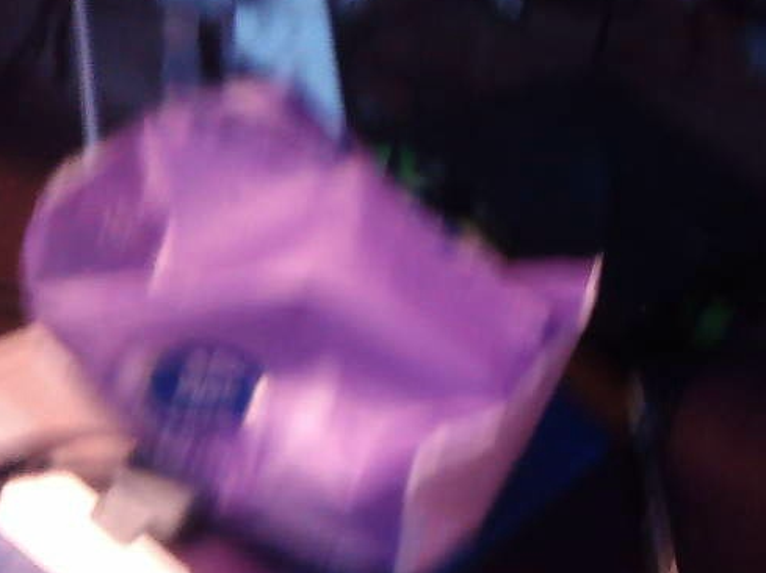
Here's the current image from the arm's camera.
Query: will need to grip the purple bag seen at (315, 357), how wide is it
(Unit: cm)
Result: 13.9 cm
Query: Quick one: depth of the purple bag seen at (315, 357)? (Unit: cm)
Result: 17.8 cm
